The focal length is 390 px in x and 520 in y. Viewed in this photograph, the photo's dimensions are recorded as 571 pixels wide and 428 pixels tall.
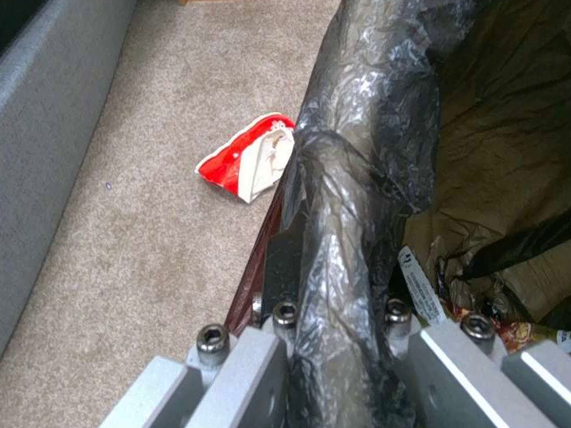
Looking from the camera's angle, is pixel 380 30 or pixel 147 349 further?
pixel 147 349

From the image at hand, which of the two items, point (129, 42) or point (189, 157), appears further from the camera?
point (129, 42)

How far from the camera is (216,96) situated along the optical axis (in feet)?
2.360

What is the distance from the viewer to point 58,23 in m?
0.541

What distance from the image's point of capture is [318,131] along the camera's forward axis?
0.120 metres

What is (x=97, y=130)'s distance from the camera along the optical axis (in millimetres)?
661

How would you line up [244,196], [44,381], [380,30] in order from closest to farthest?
[380,30], [44,381], [244,196]

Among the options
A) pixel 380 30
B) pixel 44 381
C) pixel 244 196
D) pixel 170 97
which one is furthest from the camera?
pixel 170 97

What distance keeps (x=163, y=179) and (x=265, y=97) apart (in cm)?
21.6

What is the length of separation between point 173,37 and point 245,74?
187mm

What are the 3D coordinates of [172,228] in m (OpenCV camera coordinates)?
(-0.164, 0.015, 0.576)

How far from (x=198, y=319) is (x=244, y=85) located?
363mm

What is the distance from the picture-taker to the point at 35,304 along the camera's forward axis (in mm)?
511

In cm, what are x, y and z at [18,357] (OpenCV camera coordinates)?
(-31.9, 12.8, 47.6)

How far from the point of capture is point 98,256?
556 mm

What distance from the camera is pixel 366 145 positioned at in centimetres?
11.6

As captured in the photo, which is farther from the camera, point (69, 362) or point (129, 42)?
point (129, 42)

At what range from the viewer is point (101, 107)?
0.650 meters

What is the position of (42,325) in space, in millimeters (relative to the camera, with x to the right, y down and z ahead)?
(-303, 104, 496)

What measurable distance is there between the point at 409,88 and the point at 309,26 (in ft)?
2.446

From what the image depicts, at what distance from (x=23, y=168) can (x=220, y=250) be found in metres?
0.253

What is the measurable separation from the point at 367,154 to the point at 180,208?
51.4 cm

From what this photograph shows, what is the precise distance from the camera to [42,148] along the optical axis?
1.686 feet
